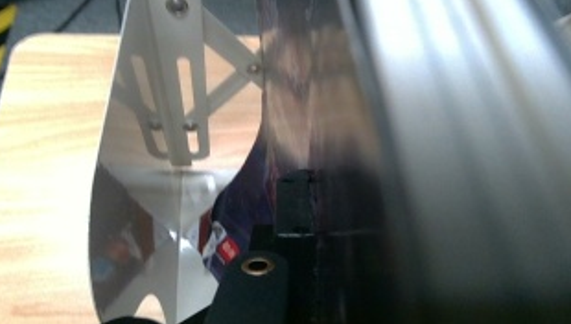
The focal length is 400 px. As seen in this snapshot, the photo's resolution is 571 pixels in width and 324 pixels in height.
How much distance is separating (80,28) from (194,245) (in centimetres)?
114.6

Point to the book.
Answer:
(466, 144)

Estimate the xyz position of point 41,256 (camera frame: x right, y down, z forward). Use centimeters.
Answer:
(-16.2, 6.3, 26.0)

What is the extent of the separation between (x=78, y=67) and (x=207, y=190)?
0.16 m

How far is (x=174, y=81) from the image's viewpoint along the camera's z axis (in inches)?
8.60

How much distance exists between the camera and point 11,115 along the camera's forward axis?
0.31 meters

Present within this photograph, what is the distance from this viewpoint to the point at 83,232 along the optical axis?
27.1 cm

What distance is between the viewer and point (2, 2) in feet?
3.86

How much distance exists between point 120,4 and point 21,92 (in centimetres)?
107.1

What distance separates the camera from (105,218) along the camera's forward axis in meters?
0.12

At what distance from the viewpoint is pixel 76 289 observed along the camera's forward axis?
0.25 m

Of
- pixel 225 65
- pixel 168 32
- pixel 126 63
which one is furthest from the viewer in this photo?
pixel 225 65

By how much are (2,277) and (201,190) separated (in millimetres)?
138

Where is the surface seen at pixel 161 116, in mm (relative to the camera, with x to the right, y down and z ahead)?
(-75, -27, 241)

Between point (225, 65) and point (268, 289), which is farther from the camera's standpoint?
point (225, 65)

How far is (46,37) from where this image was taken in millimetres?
350

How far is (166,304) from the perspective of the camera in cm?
23.7

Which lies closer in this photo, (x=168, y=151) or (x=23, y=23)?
(x=168, y=151)

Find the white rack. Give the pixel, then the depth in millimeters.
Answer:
[172, 98], 230 millimeters
